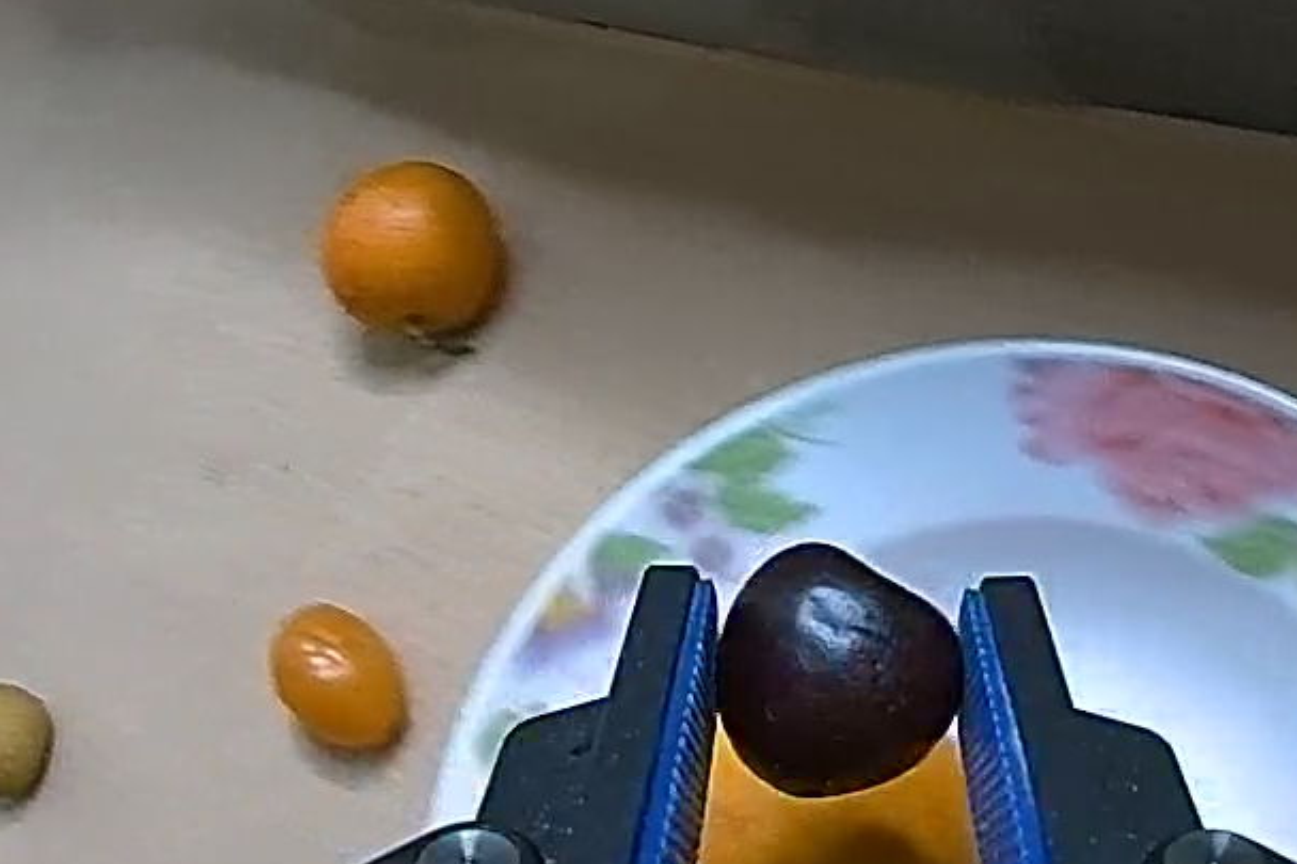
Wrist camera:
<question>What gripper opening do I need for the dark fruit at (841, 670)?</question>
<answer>2.2 centimetres.</answer>
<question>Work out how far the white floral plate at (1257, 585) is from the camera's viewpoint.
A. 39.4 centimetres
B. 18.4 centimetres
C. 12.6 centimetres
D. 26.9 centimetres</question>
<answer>B.</answer>
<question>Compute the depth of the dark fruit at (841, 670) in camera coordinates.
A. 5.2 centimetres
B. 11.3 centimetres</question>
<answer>B.</answer>
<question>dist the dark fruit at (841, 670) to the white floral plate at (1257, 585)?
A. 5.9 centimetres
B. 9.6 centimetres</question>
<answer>B.</answer>
